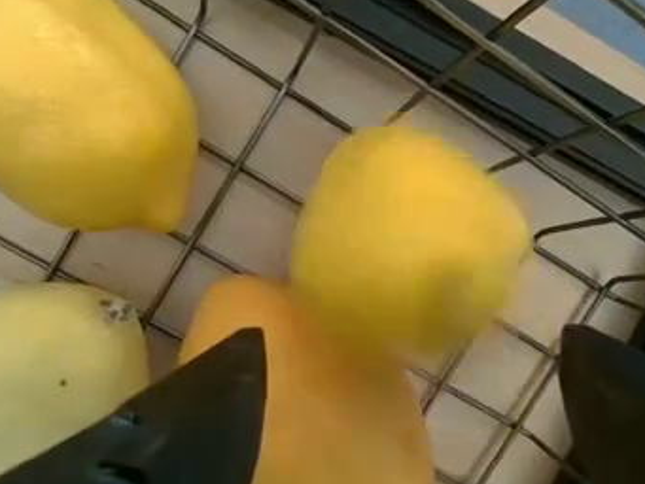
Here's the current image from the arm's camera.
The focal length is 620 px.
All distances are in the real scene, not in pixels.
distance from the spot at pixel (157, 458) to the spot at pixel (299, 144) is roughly 4.8 in
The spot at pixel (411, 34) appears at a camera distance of 6.0 in.
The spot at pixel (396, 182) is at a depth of 5.0 in.
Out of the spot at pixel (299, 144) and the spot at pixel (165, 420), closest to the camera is the spot at pixel (165, 420).
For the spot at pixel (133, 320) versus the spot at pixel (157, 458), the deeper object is the spot at pixel (133, 320).
